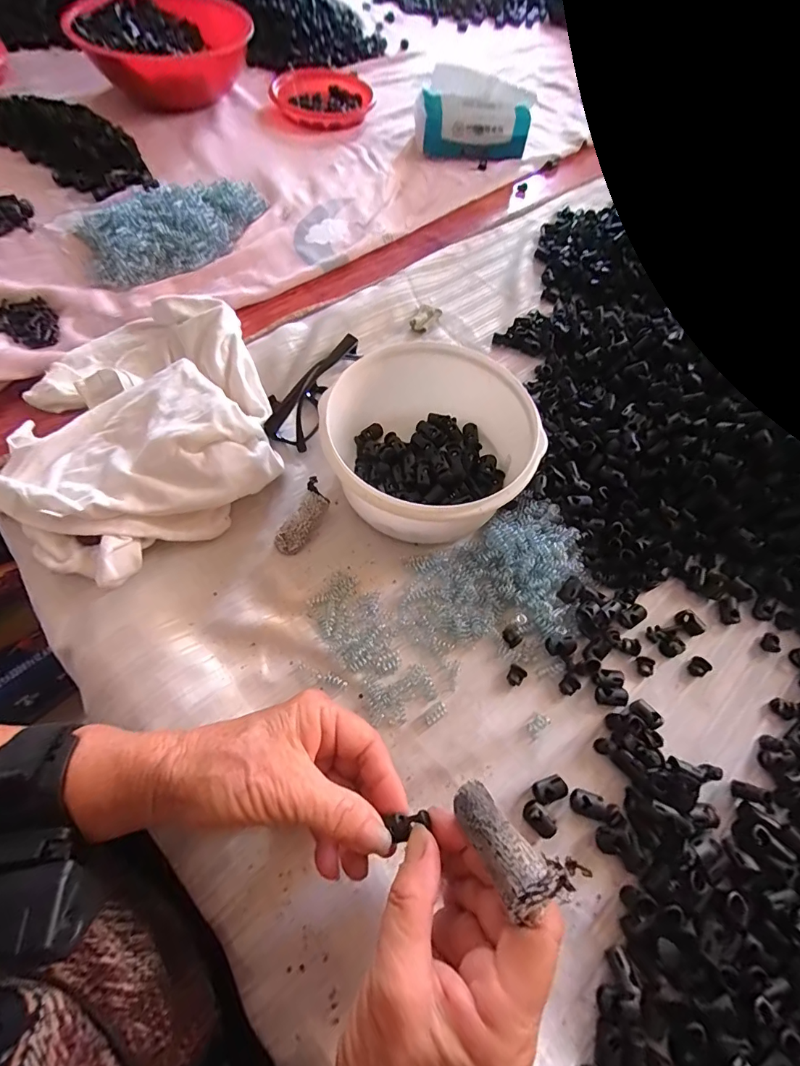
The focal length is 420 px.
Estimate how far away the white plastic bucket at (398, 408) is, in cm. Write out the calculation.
Opposite edges: (321, 442), (548, 442)
Physical size ≈ 18.2 cm
Size in the image = 548 − 321 = 227 px
Depth = focal length × physical size / size in the image = 420 × 18.2 / 227 = 33.7 cm
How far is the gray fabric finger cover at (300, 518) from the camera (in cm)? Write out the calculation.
Opposite edges: (317, 479), (276, 548)
Physical size ≈ 6.5 cm
Size in the image = √((317 − 276)² + (548 − 479)²) = 80 px
Depth = focal length × physical size / size in the image = 420 × 6.5 / 80 = 34.1 cm
